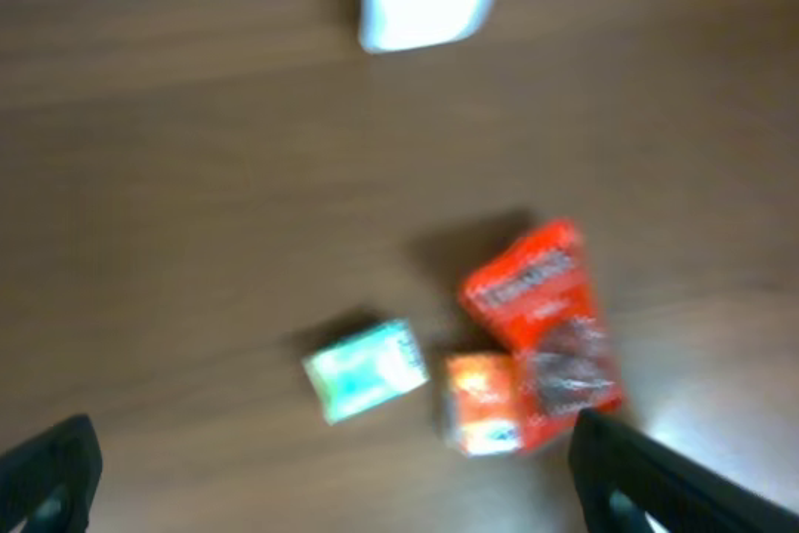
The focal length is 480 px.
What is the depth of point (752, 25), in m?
0.46
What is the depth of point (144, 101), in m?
0.39
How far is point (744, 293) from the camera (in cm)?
43.6
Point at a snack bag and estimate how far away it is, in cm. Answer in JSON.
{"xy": [483, 412], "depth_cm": 37.6}
